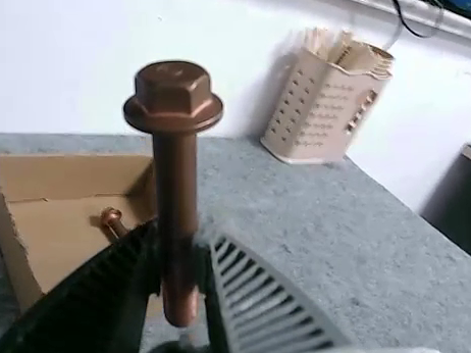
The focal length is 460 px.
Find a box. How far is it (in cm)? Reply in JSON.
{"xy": [48, 199], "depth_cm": 42.9}
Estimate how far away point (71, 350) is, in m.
0.09
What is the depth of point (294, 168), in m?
0.68
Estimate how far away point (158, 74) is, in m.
0.09
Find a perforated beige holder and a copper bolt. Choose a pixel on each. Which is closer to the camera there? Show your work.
Perforated beige holder: pixel (324, 105), depth ≈ 64.8 cm
Copper bolt: pixel (172, 105), depth ≈ 9.3 cm
Compare the depths: 9.3 < 64.8
Answer: copper bolt
